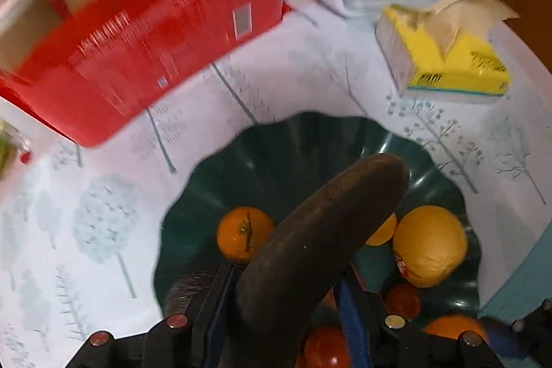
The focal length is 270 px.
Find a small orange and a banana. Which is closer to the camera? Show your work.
Small orange: at (240, 232), depth ~ 16.4 cm
Banana: at (305, 282), depth ~ 9.5 cm
Compare the depths: 9.5 < 16.4
Closer to the camera: banana
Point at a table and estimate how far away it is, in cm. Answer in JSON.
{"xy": [63, 238], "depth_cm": 20.9}
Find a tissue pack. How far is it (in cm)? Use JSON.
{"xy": [449, 58], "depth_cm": 18.2}
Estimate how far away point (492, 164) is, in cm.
20.7
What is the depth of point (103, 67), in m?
0.157
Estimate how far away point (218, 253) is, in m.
0.191
